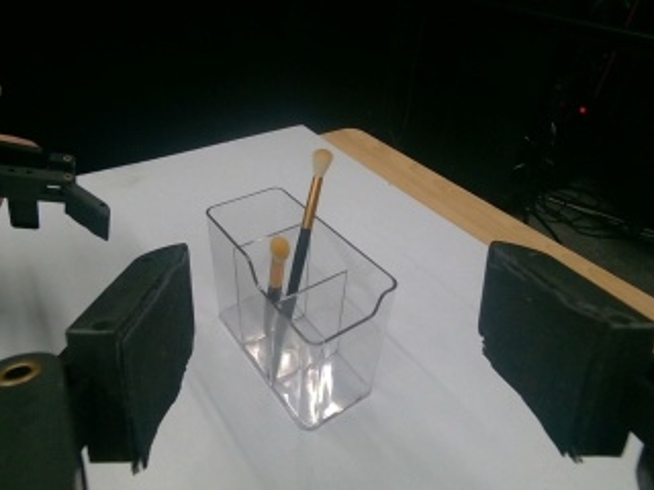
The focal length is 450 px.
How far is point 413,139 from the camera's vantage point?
1.69m

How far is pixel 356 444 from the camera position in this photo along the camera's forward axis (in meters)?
0.28

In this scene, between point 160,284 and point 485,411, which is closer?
point 160,284

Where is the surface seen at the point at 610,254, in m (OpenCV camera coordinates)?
(1.001, 0.032, 1.631)

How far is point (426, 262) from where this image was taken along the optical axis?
1.421 ft

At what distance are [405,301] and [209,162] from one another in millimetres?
321

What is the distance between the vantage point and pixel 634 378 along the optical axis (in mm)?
68

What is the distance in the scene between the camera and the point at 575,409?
73 mm

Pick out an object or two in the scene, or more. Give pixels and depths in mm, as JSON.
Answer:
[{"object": "holder", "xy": [307, 307], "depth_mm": 282}]

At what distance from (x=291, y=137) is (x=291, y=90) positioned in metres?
0.66

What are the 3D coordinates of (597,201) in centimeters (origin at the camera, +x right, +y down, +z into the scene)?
(112.6, -18.4, 191.7)

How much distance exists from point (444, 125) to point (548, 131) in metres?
0.41

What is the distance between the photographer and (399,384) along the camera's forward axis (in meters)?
0.32

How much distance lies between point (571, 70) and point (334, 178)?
62.24 inches

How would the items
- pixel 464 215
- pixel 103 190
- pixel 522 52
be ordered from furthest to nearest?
pixel 522 52 → pixel 464 215 → pixel 103 190

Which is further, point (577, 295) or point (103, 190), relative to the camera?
point (103, 190)

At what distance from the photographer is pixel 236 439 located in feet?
0.91

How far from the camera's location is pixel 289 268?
1.042 feet
